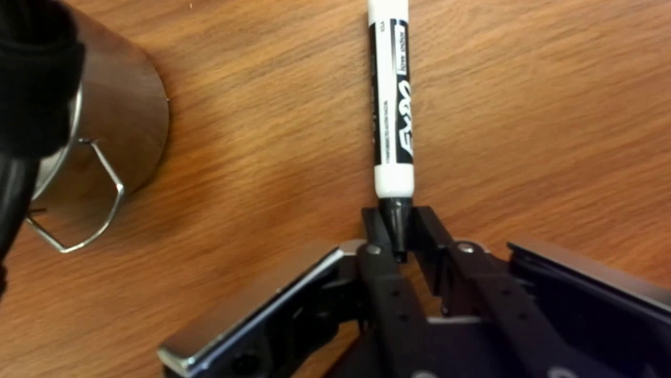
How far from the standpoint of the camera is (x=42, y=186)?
0.126m

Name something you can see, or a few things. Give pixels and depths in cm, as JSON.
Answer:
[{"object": "marker", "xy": [391, 100], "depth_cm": 16.9}]

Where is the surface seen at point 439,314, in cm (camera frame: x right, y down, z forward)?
(2.4, 2.9, 9.1)

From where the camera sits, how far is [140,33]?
19.5 centimetres

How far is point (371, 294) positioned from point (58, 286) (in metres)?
0.184

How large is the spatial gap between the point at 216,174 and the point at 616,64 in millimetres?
202

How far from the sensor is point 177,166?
0.195 metres

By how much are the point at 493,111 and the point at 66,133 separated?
17.6 cm

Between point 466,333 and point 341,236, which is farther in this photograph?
point 341,236

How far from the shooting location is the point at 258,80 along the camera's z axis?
193 mm

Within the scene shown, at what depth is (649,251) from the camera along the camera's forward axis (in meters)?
0.185

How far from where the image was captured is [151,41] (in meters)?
0.195

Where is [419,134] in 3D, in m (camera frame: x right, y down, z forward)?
(0.041, -0.028, 0.189)

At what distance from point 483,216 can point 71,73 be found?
0.578ft

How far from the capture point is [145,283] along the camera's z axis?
198 mm

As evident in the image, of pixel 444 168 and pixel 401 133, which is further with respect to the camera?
pixel 444 168

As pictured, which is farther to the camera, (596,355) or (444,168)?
(444,168)

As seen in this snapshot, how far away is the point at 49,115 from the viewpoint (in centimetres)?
11.7
